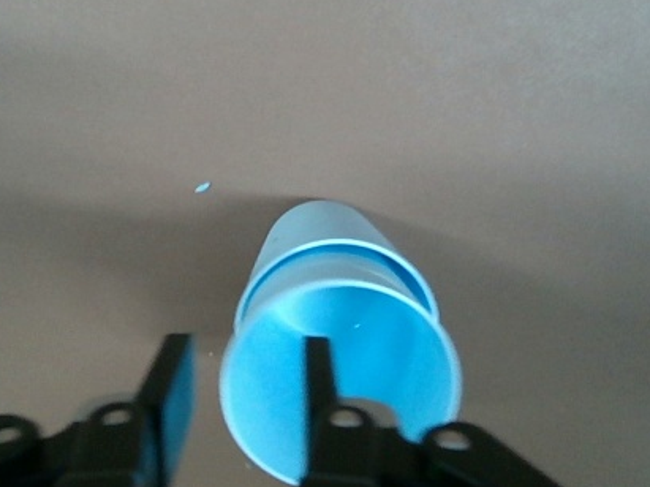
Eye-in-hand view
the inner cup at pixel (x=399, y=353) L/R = right
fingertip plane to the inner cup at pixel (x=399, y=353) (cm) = 6.2
